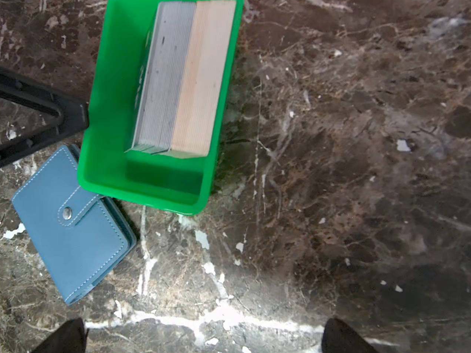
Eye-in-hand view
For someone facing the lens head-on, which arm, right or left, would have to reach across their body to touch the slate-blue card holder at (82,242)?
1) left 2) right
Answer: 1) left
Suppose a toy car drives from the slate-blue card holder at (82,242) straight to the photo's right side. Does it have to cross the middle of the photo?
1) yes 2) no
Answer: 1) yes
